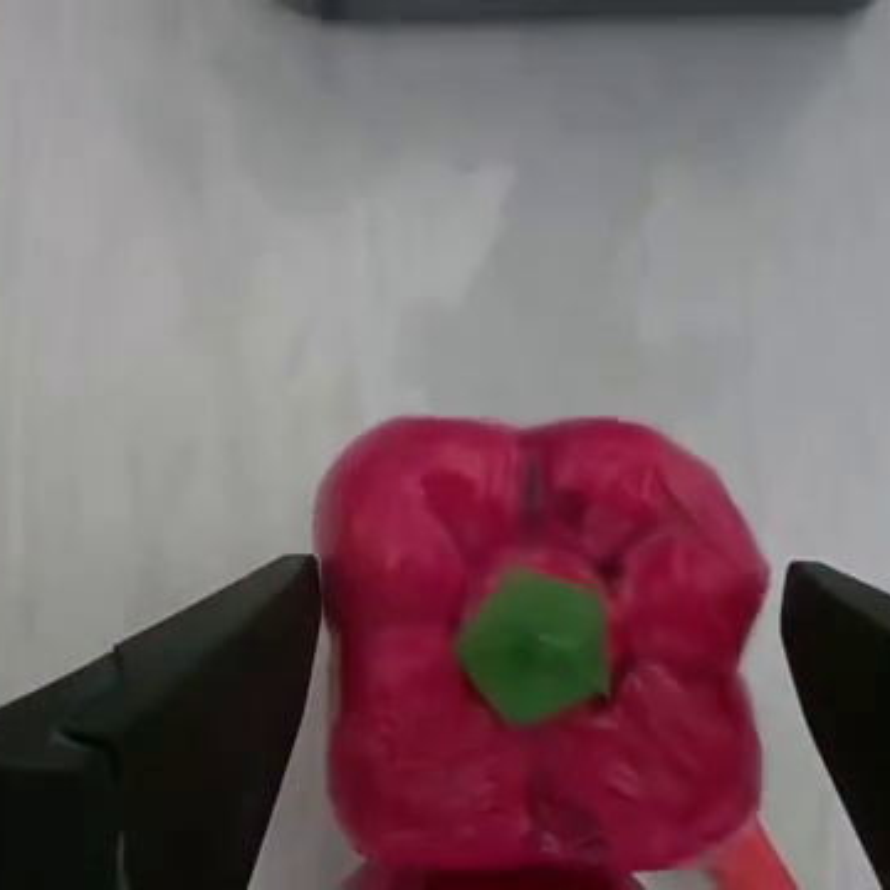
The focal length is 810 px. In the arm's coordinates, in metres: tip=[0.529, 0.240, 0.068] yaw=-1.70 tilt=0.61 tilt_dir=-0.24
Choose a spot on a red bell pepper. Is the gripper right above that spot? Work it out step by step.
Red bell pepper: at (545, 644)
Spot straight below the gripper: (561, 584)
Offset right in the image ≈ -0.005 m
Offset up in the image ≈ -0.008 m
Image right, in the arm's axes = (cos(yaw), sin(yaw)) = (cos(-1.70), sin(-1.70)) = (-0.129, -0.992)
Image up, in the arm's axes = (-sin(yaw), cos(yaw)) = (0.992, -0.129)
Move = offset right · image right + offset up · image up = -0.005 · (-0.129, -0.992) + (-0.008) · (0.992, -0.129) = (-0.007, 0.006) m
New position = tip + move = (0.529, 0.240) + (-0.007, 0.006) = (0.522, 0.246) m
Distance to move = √((-0.007)² + 0.006²) = 0.009 m
Lined up (within 0.02 m)? 0.009 < 0.02, so yes
